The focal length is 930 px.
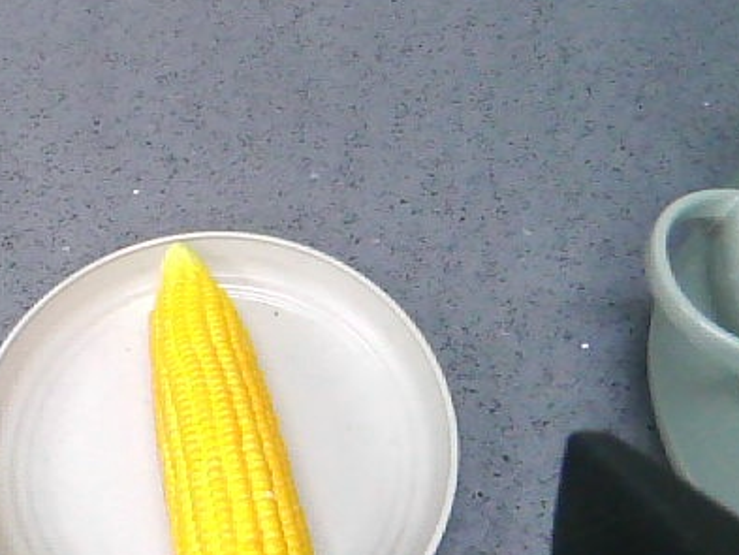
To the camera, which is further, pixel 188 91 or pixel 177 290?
pixel 188 91

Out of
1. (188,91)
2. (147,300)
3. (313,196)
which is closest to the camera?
(147,300)

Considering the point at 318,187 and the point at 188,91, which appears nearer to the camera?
the point at 318,187

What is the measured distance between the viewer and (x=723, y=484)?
1.178 feet

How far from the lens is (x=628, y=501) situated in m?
0.105

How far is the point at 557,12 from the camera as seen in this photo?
0.596 m

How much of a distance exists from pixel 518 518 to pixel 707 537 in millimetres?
312

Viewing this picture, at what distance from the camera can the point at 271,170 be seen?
49.5 centimetres

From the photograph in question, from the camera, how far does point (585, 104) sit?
54.9 centimetres

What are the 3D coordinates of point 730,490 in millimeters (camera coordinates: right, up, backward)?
(128, -76, -356)

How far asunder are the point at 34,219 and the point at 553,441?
0.271m

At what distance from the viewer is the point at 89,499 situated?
1.226 ft

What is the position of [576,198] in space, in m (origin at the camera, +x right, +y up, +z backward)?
(0.107, 0.041, -0.505)

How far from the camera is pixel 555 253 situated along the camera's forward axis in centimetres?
48.2

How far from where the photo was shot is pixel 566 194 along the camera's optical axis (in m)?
0.506

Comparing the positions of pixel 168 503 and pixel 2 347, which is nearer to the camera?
pixel 168 503

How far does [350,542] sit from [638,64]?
1.128 feet

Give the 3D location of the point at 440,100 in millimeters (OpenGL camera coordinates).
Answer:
(40, 101, -541)

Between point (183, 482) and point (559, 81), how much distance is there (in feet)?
1.110

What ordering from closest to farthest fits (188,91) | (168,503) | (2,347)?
(168,503)
(2,347)
(188,91)

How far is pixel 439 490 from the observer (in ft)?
1.224

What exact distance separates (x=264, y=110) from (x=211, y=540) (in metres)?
0.272

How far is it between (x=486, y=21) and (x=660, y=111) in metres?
0.117
